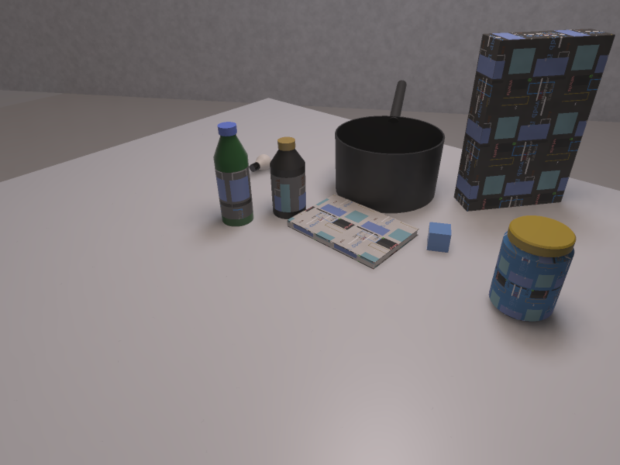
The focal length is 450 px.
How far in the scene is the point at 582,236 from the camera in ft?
2.432

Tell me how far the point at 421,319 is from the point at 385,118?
1.570 ft

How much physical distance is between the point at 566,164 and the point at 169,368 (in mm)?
726

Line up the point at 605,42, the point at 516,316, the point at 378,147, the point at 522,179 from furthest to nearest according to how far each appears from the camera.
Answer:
the point at 378,147, the point at 522,179, the point at 605,42, the point at 516,316

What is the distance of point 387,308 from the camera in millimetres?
604

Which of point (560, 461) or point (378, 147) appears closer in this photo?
point (560, 461)

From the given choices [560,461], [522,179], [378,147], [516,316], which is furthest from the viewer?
[378,147]

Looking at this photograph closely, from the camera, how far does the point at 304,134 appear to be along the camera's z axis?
1155 mm

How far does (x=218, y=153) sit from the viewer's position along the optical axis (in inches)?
28.47

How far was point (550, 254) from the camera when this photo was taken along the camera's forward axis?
1.704ft

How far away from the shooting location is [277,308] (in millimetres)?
609

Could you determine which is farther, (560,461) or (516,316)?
(516,316)

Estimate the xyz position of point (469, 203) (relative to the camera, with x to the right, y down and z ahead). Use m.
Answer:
(0.284, -0.052, 0.806)

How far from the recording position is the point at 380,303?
613mm

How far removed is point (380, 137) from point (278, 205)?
11.44 inches

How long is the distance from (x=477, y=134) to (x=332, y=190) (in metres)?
0.287

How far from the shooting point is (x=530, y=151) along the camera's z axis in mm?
768

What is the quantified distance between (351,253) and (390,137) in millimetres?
347

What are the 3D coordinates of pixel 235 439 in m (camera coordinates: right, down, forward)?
(-0.074, 0.206, 0.448)

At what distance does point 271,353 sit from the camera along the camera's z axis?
54.1 cm

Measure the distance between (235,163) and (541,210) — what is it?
1.800 feet

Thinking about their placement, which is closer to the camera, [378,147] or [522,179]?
[522,179]

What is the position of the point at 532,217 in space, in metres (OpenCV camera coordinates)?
(0.281, -0.019, 0.571)
